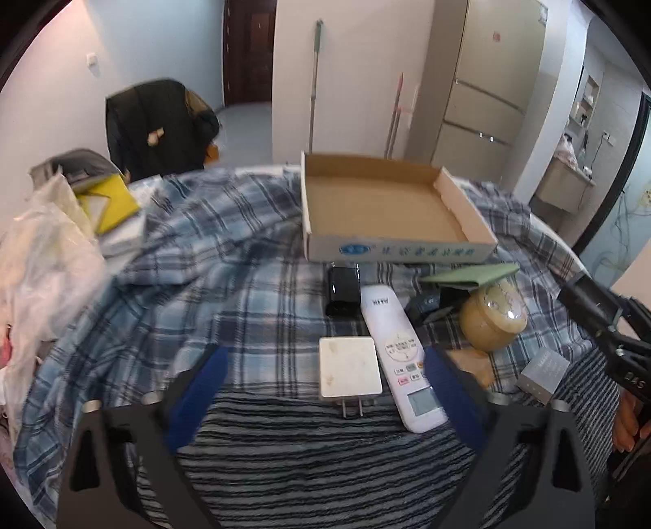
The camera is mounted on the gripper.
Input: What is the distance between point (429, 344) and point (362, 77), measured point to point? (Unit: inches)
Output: 64.0 inches
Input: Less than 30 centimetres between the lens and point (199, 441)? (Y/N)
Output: Y
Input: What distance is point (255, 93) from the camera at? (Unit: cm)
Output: 316.0 centimetres
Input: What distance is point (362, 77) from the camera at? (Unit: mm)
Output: 1191 millimetres
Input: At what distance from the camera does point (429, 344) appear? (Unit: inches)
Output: 8.6 inches
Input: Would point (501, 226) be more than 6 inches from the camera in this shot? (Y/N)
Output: Y
